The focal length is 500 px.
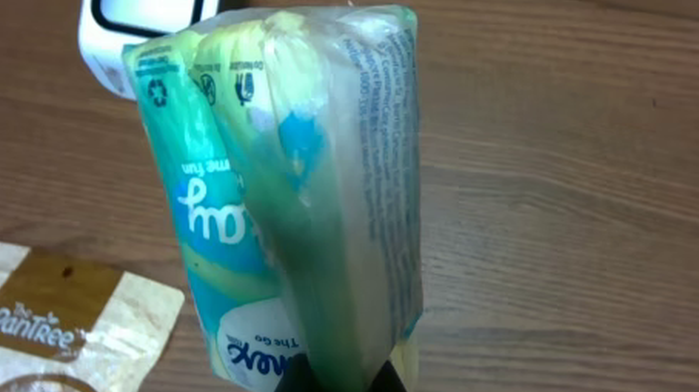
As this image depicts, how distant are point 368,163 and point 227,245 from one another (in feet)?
0.10

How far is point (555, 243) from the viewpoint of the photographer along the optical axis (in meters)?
0.35

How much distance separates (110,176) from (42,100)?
8.4cm

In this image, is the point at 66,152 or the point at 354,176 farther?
the point at 66,152

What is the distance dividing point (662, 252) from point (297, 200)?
14.02 inches

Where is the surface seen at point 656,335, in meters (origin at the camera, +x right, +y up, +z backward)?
(0.208, -0.095, -0.332)

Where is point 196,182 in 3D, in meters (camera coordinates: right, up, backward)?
(-0.026, 0.002, -0.086)

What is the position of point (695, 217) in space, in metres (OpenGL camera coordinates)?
(0.246, -0.015, -0.349)

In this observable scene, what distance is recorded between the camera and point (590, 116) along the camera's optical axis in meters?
0.37

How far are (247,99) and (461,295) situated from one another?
0.30 metres

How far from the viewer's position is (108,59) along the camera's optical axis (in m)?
0.33

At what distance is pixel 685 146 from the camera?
1.185ft

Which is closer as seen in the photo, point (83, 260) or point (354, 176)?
point (354, 176)

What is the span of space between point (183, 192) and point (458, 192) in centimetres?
28.9

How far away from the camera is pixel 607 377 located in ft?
1.07

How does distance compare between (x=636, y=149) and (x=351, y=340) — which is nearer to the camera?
(x=351, y=340)

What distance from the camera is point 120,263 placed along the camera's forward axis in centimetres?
35.1

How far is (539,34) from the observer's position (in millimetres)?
383

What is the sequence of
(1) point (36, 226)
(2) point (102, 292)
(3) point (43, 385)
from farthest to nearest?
1. (1) point (36, 226)
2. (2) point (102, 292)
3. (3) point (43, 385)

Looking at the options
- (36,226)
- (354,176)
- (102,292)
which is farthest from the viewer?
(36,226)

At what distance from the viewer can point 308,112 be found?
69mm

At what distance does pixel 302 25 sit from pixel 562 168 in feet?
1.08

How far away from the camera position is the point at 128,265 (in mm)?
350
